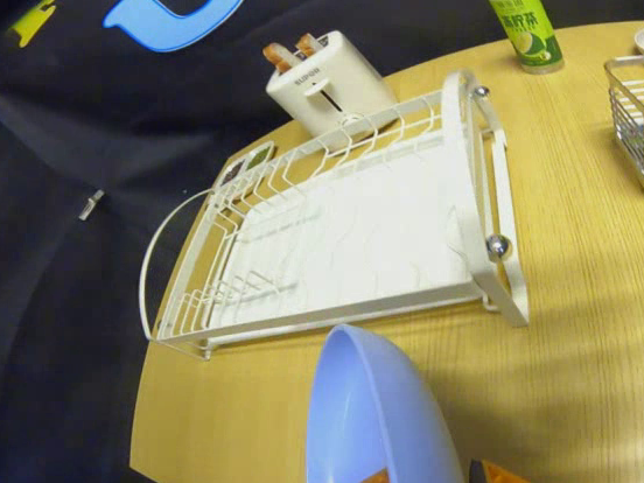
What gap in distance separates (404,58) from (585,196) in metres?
0.58

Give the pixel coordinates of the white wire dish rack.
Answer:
[344,224]

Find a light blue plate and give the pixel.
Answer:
(373,439)

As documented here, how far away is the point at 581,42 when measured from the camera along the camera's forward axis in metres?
0.43

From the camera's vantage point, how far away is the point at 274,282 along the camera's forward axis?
18.09 inches

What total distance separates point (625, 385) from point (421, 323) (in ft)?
0.56

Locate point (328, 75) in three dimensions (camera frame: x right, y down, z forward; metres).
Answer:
(-0.010, -0.250, 0.463)

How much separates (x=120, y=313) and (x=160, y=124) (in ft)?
1.86

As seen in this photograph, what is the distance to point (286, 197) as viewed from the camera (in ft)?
1.85

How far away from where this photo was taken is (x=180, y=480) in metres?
0.41

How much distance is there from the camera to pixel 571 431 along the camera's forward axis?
0.17 metres

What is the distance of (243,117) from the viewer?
0.90 metres

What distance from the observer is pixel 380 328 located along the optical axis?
322mm

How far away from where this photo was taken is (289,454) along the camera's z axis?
30.7 cm

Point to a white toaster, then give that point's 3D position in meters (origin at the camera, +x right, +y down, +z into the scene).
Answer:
(327, 82), at (-0.010, -0.234, 0.456)

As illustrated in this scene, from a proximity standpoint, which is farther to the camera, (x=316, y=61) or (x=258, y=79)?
(x=258, y=79)

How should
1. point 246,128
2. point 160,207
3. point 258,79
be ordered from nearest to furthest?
point 258,79 → point 246,128 → point 160,207

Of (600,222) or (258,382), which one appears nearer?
(600,222)

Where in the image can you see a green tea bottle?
[524, 19]

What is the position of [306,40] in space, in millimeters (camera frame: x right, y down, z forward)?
(-54, -346, 502)

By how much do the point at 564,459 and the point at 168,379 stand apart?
0.56m
